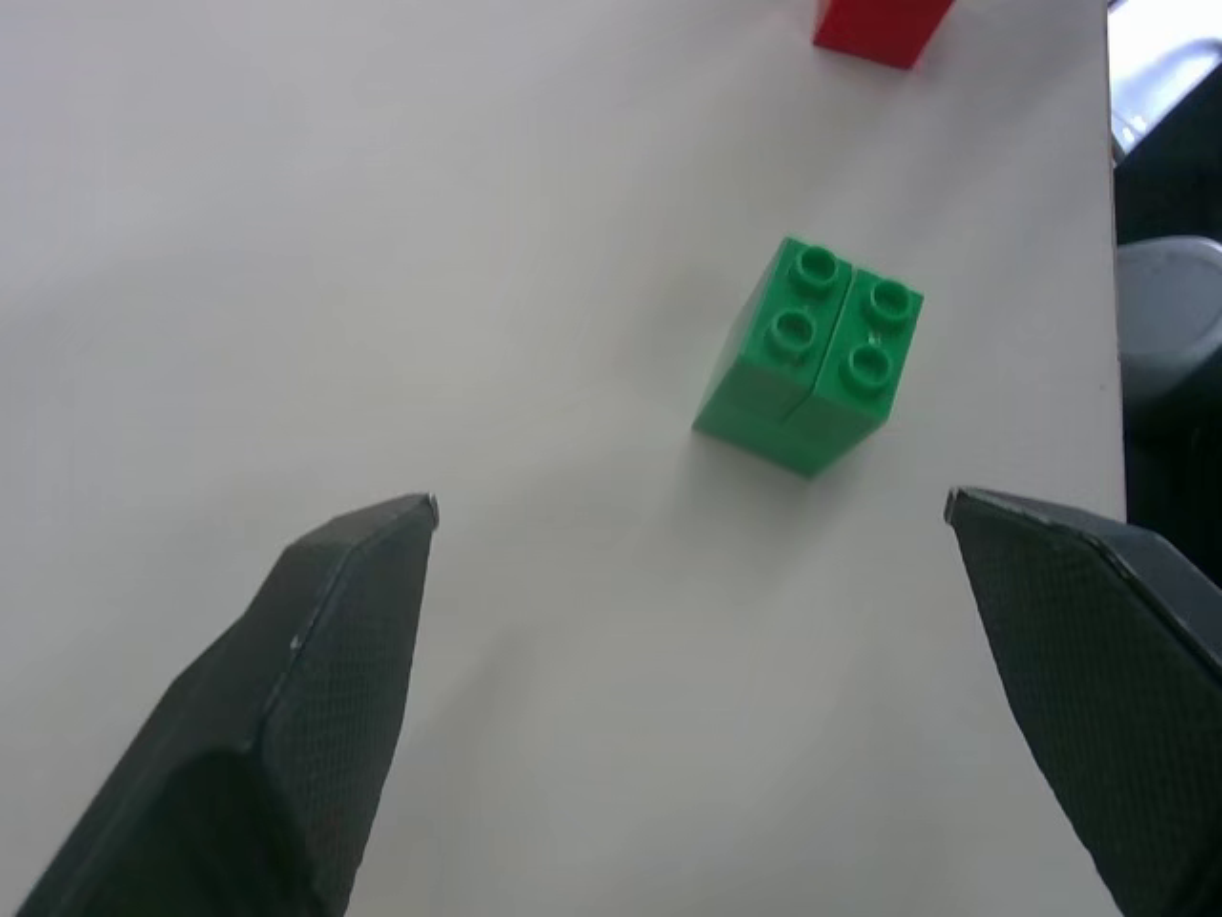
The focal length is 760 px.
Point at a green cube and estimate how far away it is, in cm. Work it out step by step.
Location: (808, 371)
Opposite edges: (772, 459), (854, 268)
Span in pixels = sqrt((854 - 772)^2 + (459 - 268)^2) = 208 px
True span ≈ 4.3 cm
Distance = focal length * true span / span in pixels = 760 * 4.3 / 208 = 15.7 cm
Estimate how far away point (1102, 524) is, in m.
0.08
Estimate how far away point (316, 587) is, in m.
0.07
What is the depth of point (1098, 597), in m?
0.07
